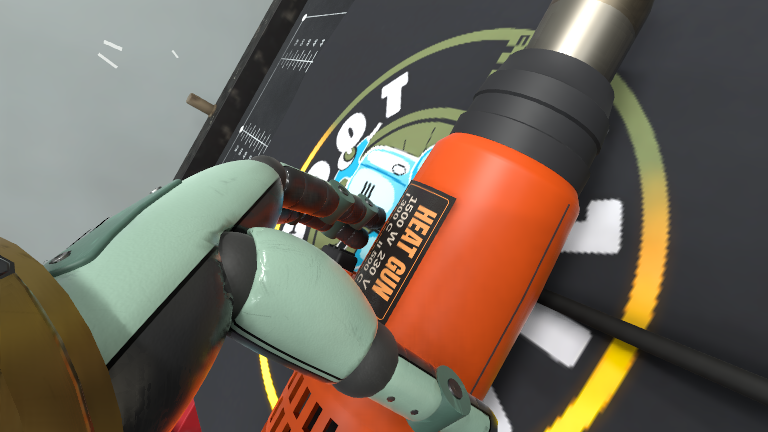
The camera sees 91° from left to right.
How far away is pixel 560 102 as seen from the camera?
0.128 meters

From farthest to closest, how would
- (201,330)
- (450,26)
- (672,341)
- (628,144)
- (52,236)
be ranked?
(52,236) > (450,26) > (628,144) > (672,341) > (201,330)

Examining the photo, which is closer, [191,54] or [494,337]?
[494,337]

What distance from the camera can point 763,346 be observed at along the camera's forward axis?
116 mm

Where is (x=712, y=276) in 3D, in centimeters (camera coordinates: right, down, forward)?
(11.2, 2.1, 13.1)

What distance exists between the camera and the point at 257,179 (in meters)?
0.099

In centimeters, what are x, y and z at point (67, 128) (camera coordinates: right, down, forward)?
(-46.3, -12.8, 55.9)

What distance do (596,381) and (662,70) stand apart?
135mm

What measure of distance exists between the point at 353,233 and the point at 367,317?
0.321 feet

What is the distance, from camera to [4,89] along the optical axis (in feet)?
1.670

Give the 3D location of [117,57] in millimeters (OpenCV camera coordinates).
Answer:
(-392, -233, 562)

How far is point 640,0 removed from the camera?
0.450 feet

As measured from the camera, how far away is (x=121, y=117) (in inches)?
23.21

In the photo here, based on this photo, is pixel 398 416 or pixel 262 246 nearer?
pixel 262 246

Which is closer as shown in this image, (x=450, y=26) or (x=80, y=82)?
(x=450, y=26)

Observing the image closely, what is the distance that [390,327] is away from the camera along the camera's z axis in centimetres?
12.8

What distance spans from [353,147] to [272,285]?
0.825 feet

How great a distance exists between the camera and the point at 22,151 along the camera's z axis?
541 millimetres

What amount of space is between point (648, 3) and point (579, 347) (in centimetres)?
13.1

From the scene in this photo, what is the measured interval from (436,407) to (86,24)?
26.96 inches

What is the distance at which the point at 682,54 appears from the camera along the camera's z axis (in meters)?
0.165

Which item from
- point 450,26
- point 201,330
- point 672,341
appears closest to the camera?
point 201,330
